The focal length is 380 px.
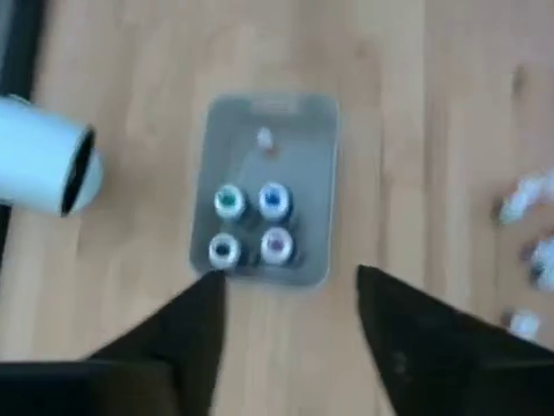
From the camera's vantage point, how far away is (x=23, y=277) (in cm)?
46.6

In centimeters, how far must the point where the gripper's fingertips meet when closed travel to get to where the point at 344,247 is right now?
32.4

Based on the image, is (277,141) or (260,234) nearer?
(260,234)

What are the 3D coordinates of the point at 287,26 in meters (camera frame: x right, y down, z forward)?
(0.013, -0.235, 0.486)

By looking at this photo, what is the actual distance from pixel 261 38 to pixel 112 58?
0.695ft

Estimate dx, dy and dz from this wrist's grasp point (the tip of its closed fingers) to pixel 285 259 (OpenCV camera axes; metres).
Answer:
(0.004, 0.025, 0.224)

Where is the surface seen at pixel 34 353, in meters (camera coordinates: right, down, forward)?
(-0.305, 0.182, 0.446)

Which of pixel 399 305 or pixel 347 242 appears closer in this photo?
pixel 399 305

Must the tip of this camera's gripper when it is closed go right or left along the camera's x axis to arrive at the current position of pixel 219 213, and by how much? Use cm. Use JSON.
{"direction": "left", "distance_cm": 5.7}

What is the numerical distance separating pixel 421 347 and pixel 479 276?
37.9 cm

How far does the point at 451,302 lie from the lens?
0.402m

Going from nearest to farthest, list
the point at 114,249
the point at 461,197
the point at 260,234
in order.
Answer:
the point at 260,234 → the point at 461,197 → the point at 114,249

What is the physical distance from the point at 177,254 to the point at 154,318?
0.389m

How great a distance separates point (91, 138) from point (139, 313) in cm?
21.4

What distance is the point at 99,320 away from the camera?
443 mm

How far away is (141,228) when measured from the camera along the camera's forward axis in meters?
0.459

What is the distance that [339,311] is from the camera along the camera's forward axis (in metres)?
0.413

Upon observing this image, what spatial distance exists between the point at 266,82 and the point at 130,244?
26.5 centimetres

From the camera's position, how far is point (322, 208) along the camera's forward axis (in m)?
0.432

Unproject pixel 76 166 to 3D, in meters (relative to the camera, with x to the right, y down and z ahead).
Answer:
(-0.235, -0.048, 0.424)

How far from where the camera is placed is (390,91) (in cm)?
45.3

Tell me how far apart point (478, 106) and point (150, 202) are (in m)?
0.403

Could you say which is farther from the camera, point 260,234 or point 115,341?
point 260,234

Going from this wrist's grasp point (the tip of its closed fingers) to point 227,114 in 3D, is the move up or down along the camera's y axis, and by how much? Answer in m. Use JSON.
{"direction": "up", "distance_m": 0.122}

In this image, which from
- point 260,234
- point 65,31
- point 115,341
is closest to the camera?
point 115,341

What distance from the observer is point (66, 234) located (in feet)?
1.541

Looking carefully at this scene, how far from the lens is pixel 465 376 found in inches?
2.45
